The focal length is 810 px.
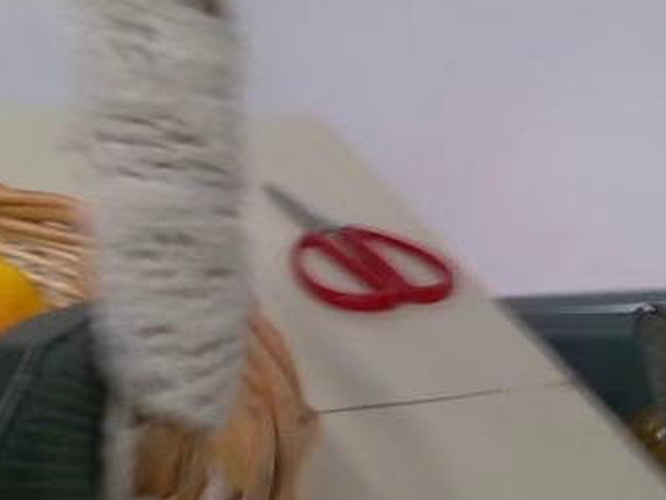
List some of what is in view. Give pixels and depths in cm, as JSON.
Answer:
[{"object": "ribbon-wrapped handle", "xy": [150, 148], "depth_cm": 7.7}]

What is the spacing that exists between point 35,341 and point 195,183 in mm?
21

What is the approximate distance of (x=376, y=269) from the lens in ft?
1.43

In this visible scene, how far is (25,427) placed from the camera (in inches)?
2.66

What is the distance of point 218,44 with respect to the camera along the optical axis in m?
0.08

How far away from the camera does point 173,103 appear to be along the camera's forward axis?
3.01 inches

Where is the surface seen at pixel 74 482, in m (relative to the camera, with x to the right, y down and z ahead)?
(-0.024, 0.022, 0.075)

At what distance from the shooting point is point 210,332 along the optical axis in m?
0.08

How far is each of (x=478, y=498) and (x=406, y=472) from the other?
27 millimetres

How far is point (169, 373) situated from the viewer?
3.26 inches

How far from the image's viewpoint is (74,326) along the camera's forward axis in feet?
0.25

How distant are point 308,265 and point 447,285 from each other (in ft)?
0.24

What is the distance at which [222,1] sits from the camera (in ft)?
0.26

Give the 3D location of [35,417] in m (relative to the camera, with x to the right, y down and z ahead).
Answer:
(-0.026, 0.015, 0.069)
